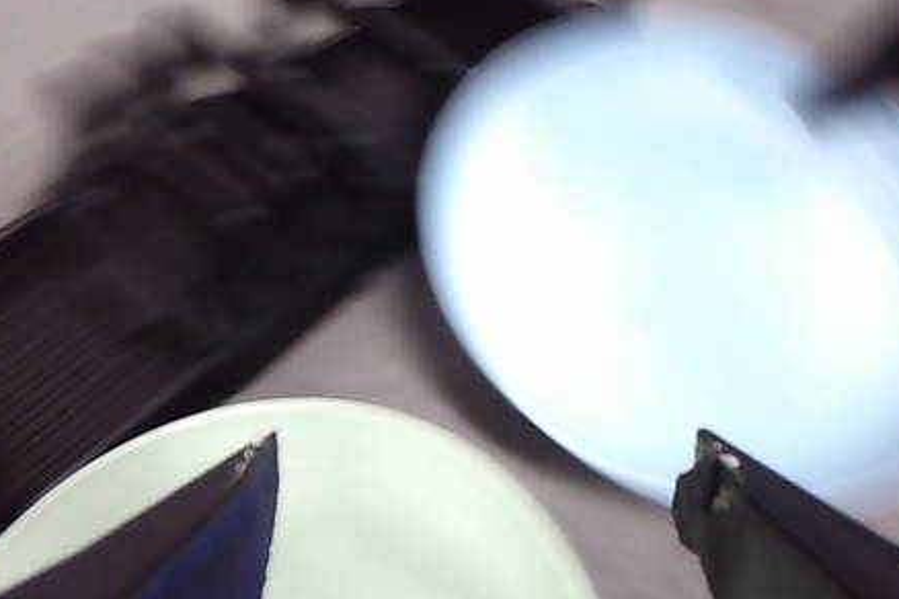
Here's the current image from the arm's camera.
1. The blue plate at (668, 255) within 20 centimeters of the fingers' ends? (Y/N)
N
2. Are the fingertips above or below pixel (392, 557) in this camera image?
above
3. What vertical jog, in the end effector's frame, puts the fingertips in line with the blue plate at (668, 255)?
5.6 centimeters down
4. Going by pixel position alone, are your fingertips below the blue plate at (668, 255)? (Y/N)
Y
